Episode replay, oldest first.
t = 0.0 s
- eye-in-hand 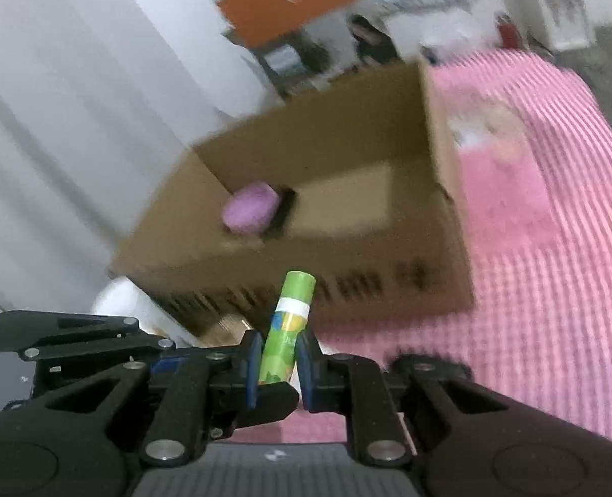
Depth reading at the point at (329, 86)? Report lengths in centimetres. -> 37.2
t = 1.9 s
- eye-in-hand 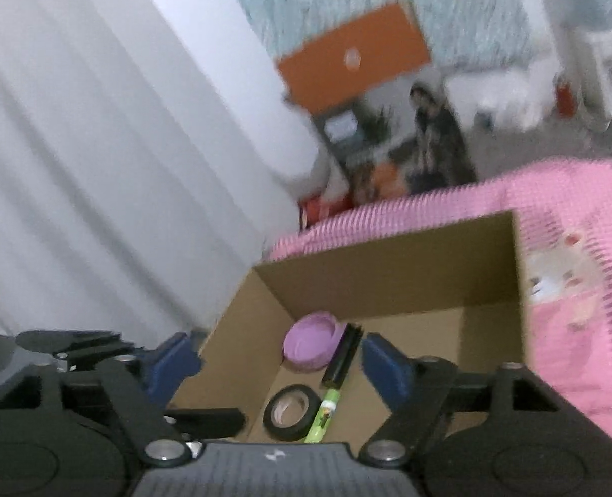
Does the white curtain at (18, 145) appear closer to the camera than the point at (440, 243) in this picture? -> No.
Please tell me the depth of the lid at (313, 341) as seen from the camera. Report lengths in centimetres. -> 46.4
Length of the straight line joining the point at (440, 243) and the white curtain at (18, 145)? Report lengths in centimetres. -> 124.7
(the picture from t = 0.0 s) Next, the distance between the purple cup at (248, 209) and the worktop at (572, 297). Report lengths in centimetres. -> 38.0
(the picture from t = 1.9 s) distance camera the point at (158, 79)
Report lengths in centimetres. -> 135.0
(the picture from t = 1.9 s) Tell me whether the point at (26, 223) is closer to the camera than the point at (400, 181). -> Yes.
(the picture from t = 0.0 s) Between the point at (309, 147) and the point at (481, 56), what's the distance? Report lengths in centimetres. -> 34.4
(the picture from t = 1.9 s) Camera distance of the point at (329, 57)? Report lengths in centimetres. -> 101.7
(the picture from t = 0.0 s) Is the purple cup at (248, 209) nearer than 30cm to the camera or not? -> No.
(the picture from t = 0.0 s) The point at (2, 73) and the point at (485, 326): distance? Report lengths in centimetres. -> 147.1
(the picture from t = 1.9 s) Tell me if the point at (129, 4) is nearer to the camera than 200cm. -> Yes.
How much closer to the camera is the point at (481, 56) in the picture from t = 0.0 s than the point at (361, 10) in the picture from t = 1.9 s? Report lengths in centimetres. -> 96.6
